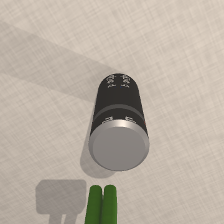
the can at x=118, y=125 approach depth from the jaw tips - 9.9 cm
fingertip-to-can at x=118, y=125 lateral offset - right: 0.6 cm
